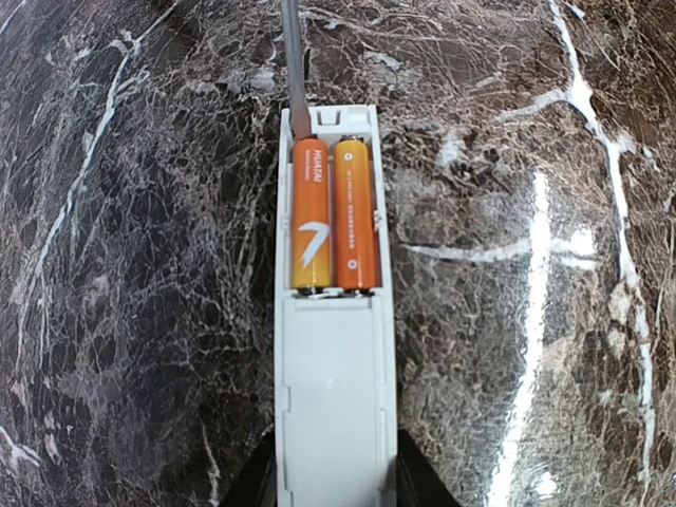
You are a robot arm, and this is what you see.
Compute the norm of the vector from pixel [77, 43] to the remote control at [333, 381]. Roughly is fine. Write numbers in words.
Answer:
Twenty-five centimetres
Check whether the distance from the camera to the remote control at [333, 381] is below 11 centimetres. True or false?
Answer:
True
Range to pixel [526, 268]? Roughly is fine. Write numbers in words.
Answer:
Eleven centimetres
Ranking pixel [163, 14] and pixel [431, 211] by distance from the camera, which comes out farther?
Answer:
Pixel [163, 14]
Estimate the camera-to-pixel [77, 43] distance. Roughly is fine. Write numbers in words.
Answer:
Seventeen centimetres
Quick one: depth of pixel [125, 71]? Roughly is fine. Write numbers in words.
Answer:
Fifteen centimetres
